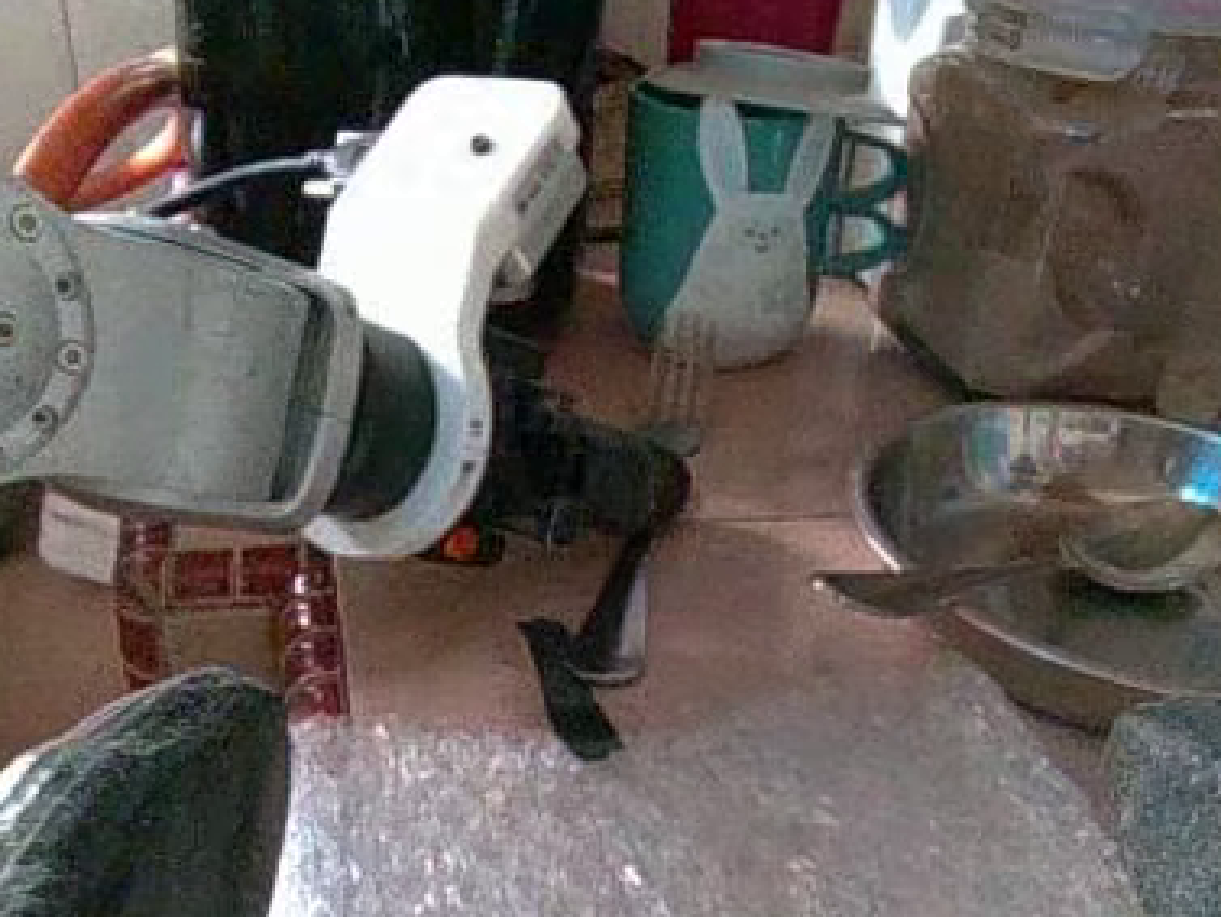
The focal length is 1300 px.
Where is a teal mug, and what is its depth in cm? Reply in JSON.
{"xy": [743, 202], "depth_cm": 46.9}
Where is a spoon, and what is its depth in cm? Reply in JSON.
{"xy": [1148, 549], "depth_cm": 38.3}
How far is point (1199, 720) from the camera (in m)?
0.092
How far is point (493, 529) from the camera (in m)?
0.341
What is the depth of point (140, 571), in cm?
37.4
